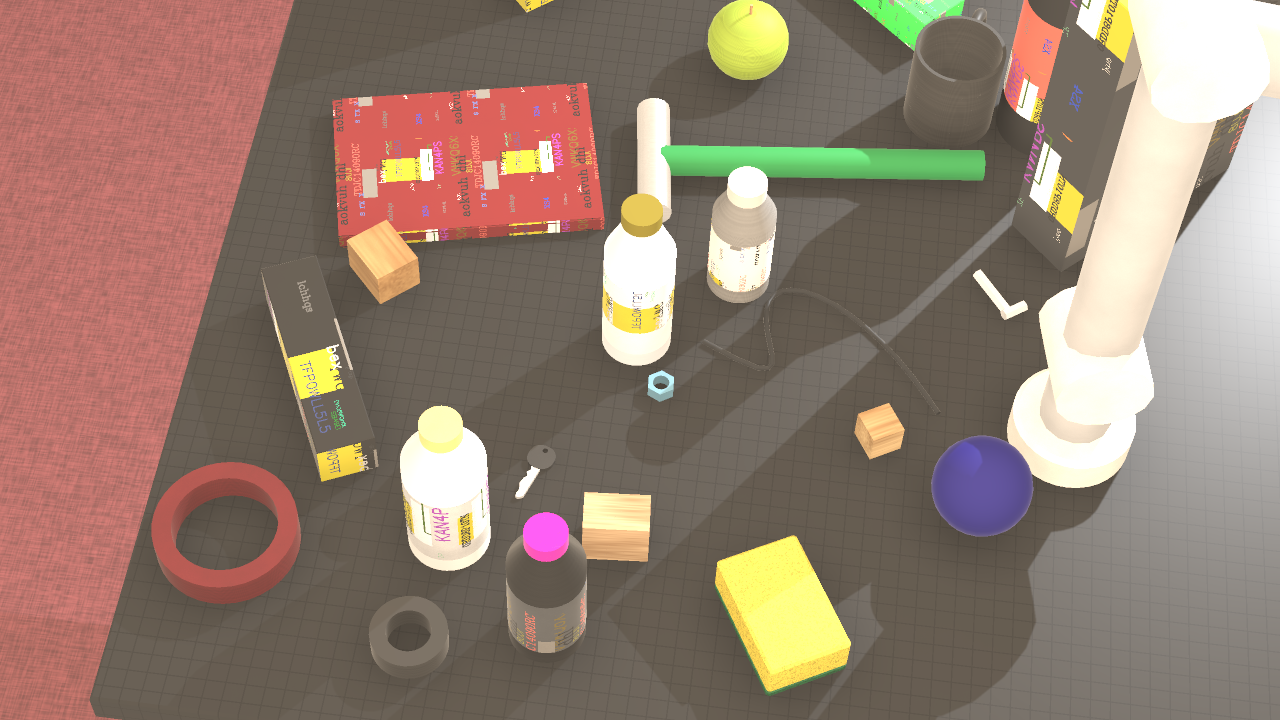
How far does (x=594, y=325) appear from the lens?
1735 millimetres

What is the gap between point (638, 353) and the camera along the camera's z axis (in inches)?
66.98

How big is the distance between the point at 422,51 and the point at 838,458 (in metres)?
0.520

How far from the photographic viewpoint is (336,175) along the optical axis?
1.795 metres

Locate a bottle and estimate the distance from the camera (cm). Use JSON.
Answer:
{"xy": [638, 284], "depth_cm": 162.9}

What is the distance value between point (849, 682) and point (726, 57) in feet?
1.827

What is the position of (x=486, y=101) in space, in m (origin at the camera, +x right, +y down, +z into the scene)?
(-0.126, -0.213, 1.844)

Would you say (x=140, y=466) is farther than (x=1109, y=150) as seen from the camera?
Yes

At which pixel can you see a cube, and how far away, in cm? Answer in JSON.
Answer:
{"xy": [879, 431], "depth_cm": 165.6}

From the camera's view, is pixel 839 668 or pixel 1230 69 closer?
pixel 1230 69

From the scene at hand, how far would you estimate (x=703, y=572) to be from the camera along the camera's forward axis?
161.3 cm

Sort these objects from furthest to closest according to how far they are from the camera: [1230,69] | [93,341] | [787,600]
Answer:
[93,341]
[787,600]
[1230,69]

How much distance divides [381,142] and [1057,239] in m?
0.547

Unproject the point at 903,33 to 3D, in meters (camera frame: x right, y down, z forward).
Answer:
(0.224, -0.278, 1.906)

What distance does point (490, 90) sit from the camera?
72.88 inches

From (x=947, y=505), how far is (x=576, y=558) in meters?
0.283

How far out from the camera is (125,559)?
8.574 feet

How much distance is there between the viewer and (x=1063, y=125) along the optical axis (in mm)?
1675

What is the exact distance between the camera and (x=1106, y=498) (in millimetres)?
1658
